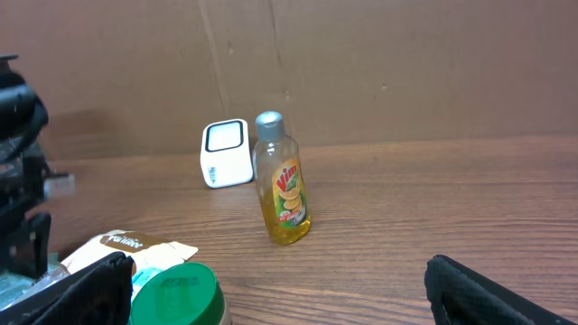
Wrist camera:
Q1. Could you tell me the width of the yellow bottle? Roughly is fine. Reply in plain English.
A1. Around 55 millimeters, I'd say.

